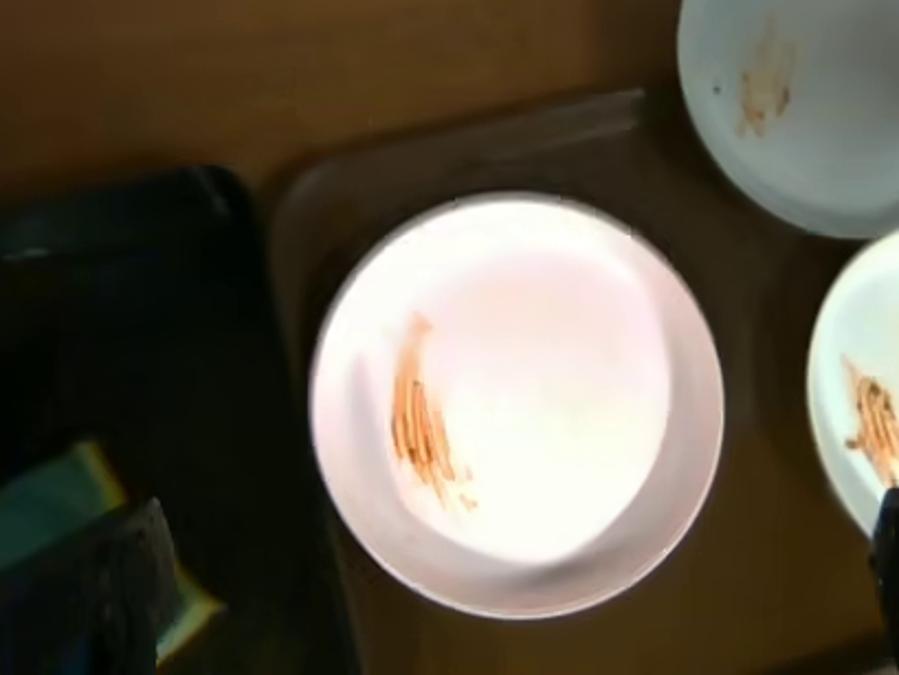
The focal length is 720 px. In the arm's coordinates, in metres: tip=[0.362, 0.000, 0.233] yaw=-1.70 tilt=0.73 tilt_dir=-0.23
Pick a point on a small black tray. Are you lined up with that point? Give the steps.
Small black tray: at (42, 302)
Where the gripper would land if lowered vertically: (479, 495)
Gap right in the image ≈ -0.208 m
Gap up in the image ≈ 0.085 m
Image right, in the arm's axes = (cos(yaw), sin(yaw)) = (cos(-1.70), sin(-1.70)) = (-0.129, -0.992)
Image up, in the arm's axes = (-sin(yaw), cos(yaw)) = (0.992, -0.129)
Move = gap right × image right + gap up × image up = -0.208 × (-0.129, -0.992) + 0.085 × (0.992, -0.129) = (0.111, 0.195) m
Goal = tip + move = (0.362, 0.000) + (0.111, 0.195) = (0.473, 0.195) m
Length of the move = √(0.111² + 0.195²) = 0.224 m
Lined up (within 0.02 m)? 0.224 ≥ 0.02, so no
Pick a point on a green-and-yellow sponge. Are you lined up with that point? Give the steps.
Green-and-yellow sponge: at (38, 513)
Where the gripper would land if lowered vertically: (479, 495)
Gap right in the image ≈ -0.188 m
Gap up in the image ≈ -0.009 m
Image right, in the arm's axes = (cos(yaw), sin(yaw)) = (cos(-1.70), sin(-1.70)) = (-0.129, -0.992)
Image up, in the arm's axes = (-sin(yaw), cos(yaw)) = (0.992, -0.129)
Move = gap right × image right + gap up × image up = -0.188 × (-0.129, -0.992) + (-0.009) × (0.992, -0.129) = (0.015, 0.188) m
Goal = tip + move = (0.362, 0.000) + (0.015, 0.188) = (0.377, 0.188) m
Length of the move = √(0.015² + 0.188²) = 0.189 m
Lined up (within 0.02 m)? 0.189 ≥ 0.02, so no
